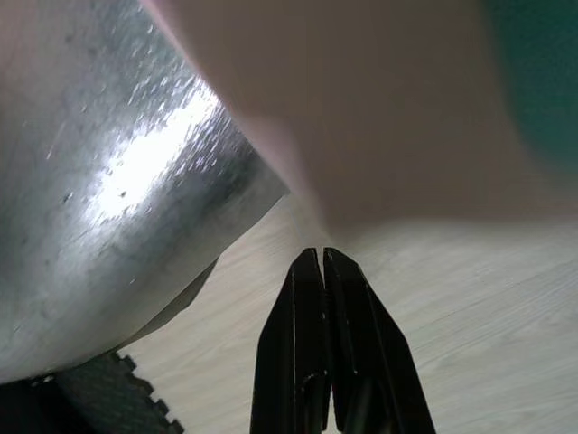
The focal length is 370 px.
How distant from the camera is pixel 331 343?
7.7 cm

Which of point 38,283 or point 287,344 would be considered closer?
point 287,344

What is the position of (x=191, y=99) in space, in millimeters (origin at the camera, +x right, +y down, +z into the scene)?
(-21, -24, 77)

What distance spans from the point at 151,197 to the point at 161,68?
0.101ft

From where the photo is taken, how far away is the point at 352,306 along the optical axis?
79mm

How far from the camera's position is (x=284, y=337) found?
0.073 metres

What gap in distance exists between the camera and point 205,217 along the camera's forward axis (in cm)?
9.6

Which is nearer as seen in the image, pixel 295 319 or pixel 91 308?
pixel 295 319

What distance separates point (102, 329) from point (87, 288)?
2.4 centimetres

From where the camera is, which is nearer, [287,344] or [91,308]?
[287,344]

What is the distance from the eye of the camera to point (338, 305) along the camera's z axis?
8.0 cm

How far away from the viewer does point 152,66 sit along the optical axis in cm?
7.4

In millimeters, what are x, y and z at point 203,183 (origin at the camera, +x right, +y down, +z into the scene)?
(-21, -7, 89)

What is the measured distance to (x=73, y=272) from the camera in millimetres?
97

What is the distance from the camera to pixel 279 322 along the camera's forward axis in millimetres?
77

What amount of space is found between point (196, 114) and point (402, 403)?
0.229ft

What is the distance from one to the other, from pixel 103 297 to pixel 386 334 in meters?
0.079

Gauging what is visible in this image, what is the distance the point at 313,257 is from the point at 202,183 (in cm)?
3.3

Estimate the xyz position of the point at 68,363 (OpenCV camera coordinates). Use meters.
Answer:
(-0.077, 0.053, 0.127)

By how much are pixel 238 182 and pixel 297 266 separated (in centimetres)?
2.5

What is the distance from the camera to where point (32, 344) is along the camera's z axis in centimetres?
10.8
